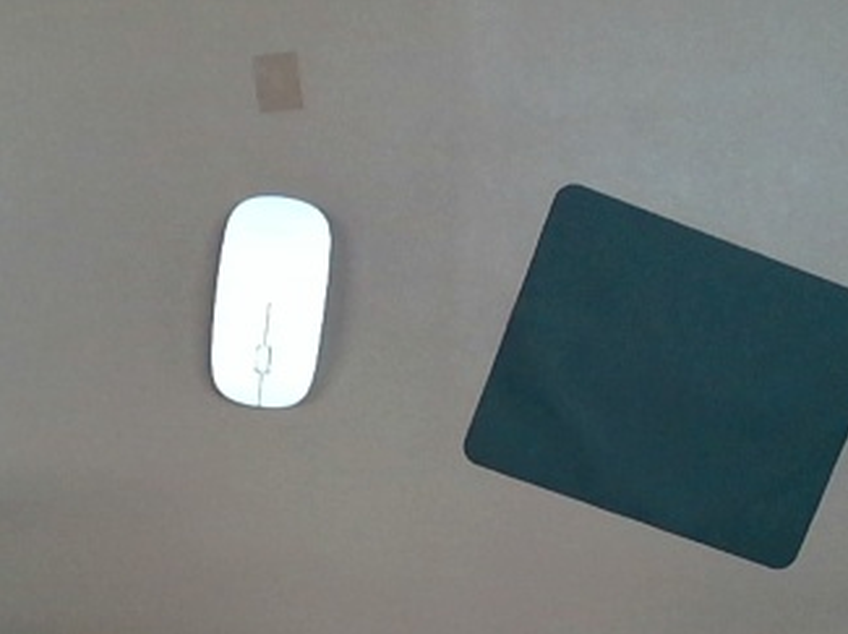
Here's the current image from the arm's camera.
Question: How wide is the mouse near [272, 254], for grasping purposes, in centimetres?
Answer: 5.8 cm

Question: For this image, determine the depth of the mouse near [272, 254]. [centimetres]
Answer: 54.8 cm

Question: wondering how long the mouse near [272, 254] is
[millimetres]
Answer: 113 mm

